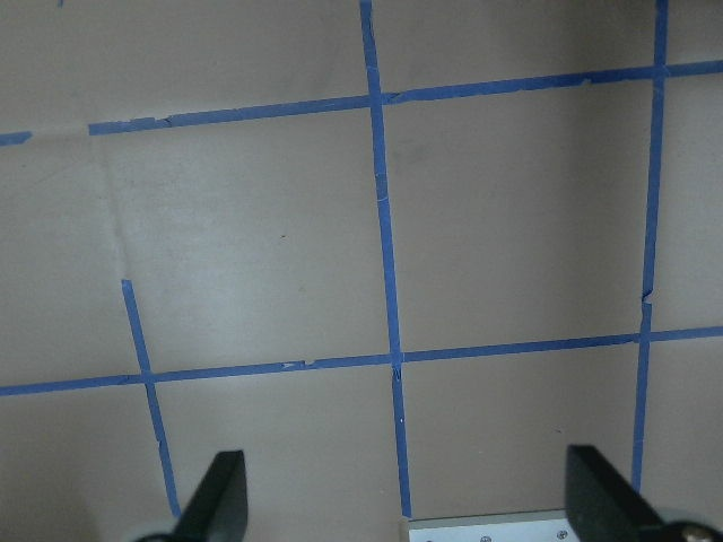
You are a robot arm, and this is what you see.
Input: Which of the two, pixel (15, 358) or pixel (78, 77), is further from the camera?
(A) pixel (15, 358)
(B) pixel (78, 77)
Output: (A) pixel (15, 358)
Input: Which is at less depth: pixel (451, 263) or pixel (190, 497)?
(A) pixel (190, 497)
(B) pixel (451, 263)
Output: (B) pixel (451, 263)
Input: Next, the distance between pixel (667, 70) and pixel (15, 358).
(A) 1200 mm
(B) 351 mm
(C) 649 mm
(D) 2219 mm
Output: (C) 649 mm
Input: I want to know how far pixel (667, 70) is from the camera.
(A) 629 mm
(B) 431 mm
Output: (B) 431 mm
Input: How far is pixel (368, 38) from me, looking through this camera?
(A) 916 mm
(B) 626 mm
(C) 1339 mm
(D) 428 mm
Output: (D) 428 mm
